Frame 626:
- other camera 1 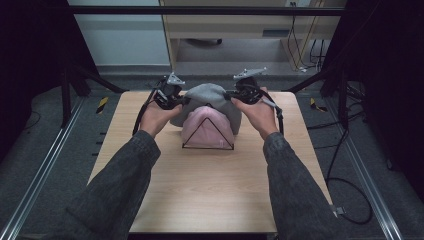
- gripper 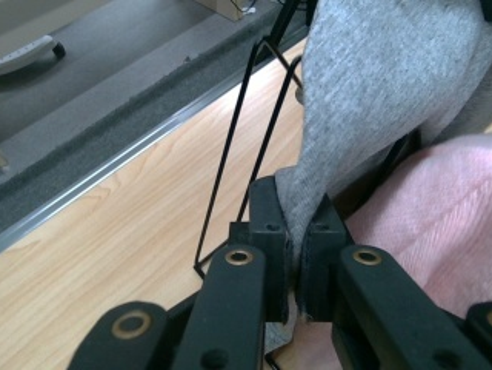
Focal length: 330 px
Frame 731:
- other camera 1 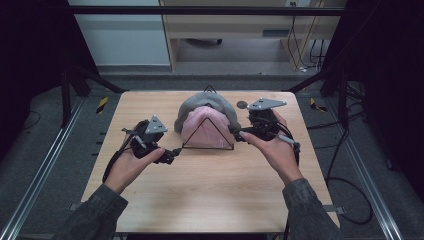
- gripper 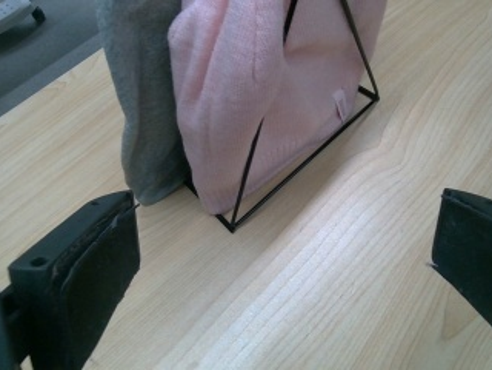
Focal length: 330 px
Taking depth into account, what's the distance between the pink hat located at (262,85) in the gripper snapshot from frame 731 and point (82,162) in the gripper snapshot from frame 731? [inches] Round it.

Approximately 10in

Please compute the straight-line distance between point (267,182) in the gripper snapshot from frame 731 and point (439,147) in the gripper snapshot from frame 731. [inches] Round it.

Approximately 6in

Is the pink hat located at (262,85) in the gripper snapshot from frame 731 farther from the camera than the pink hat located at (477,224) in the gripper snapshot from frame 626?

Yes

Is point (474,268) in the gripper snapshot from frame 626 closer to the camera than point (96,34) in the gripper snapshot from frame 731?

Yes

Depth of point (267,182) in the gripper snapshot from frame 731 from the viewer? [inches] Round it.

Approximately 12in

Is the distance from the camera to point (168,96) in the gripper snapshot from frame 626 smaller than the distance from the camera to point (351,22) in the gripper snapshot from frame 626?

No

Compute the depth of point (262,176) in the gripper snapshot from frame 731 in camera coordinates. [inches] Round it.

Approximately 11in

